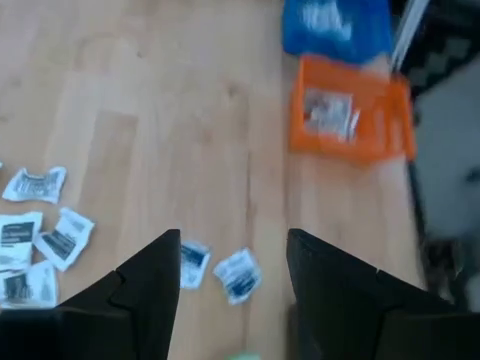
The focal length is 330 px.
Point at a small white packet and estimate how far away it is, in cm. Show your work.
Pixel: (16, 228)
Endpoints: (11, 269), (18, 215)
Apparent span = √((18 - 11)² + (269 - 215)²) = 54 px
Real span ≈ 5.2 cm
Depth = focal length × real span / apparent span = 330 × 5.2 / 54 = 31.8 cm
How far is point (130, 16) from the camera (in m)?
0.44
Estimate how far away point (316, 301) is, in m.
0.08
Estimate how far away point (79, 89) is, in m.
0.39
